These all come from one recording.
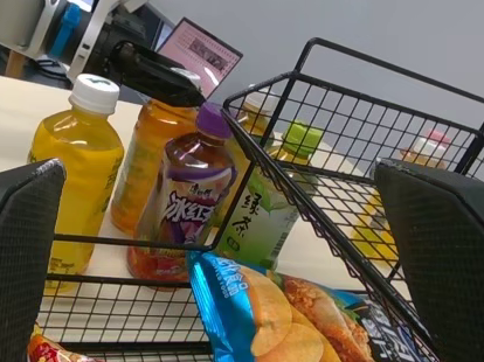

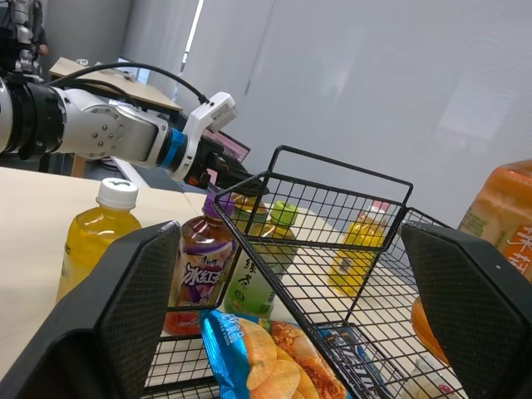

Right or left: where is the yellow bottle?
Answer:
left
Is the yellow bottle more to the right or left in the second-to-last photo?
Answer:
left
